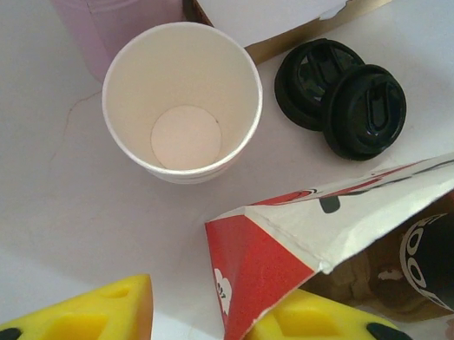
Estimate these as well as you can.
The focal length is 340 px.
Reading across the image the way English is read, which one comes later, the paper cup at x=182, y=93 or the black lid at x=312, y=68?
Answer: the black lid
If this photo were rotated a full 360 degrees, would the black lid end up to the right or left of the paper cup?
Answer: right
